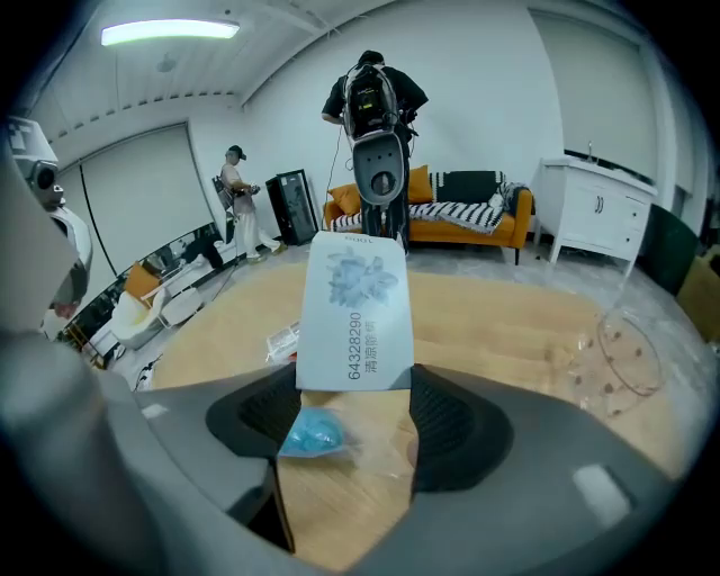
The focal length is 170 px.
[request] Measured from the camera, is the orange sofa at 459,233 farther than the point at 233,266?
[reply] no
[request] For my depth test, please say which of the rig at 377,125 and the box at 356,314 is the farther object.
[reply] the rig
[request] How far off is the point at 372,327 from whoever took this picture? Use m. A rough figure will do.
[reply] approx. 0.09 m
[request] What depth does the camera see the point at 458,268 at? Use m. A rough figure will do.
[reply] approx. 1.12 m
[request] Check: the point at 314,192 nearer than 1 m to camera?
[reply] no
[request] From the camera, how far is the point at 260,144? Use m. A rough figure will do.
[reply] approx. 2.14 m
